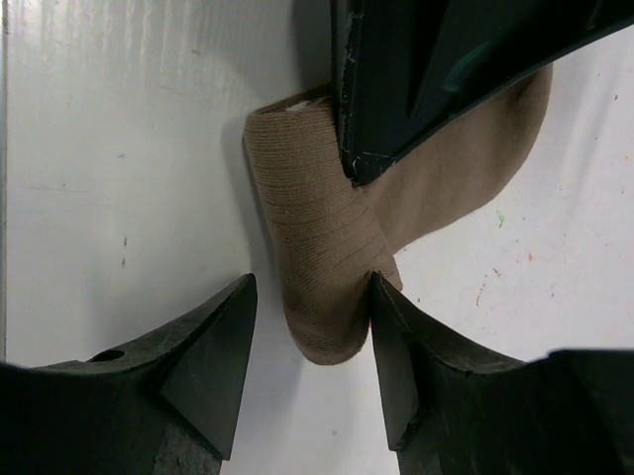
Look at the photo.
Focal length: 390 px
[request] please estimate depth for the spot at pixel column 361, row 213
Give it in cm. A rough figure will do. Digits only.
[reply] 14
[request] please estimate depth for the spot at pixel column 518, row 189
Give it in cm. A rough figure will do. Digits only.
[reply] 21
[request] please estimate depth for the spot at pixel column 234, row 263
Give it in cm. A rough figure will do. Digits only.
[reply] 15
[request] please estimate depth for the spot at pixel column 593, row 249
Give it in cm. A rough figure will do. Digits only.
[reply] 26
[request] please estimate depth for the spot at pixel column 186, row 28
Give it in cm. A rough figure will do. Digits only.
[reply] 12
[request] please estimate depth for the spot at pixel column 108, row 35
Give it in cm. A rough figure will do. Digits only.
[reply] 12
